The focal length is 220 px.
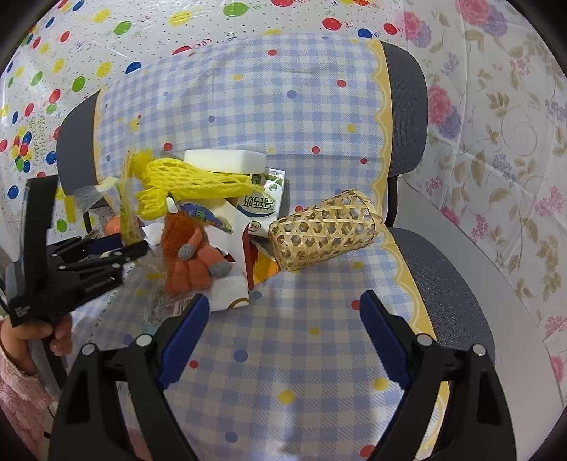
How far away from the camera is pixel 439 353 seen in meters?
0.057

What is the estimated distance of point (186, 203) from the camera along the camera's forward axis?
8.56 inches

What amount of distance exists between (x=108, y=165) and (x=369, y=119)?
19.37 inches

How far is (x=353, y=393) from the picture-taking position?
157 mm

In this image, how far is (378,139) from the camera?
30.5cm

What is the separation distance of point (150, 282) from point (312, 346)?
236 mm

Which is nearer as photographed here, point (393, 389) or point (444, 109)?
point (393, 389)

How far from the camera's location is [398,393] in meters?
0.146

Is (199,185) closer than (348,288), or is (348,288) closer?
(199,185)

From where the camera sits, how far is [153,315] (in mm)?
217

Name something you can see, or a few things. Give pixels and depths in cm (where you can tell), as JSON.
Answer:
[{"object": "white sponge", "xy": [223, 159], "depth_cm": 23.9}, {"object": "orange plush toy", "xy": [191, 251], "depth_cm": 26.1}, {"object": "yellow foam net", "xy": [191, 184]}, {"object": "milk carton", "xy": [262, 205], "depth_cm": 31.9}, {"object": "checked chair seat", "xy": [301, 354], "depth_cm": 19.5}, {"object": "woven bamboo basket", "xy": [322, 231], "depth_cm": 26.1}]

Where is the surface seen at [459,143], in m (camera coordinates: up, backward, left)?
(0.225, -0.349, -0.416)

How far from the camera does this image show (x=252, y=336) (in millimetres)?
213

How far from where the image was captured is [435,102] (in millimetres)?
374

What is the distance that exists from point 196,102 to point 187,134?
2.25 inches

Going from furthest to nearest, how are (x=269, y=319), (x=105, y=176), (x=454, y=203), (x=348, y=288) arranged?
(x=454, y=203), (x=105, y=176), (x=348, y=288), (x=269, y=319)

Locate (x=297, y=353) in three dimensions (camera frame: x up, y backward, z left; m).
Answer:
(-0.114, -0.197, -0.014)

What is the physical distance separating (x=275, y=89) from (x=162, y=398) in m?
0.366
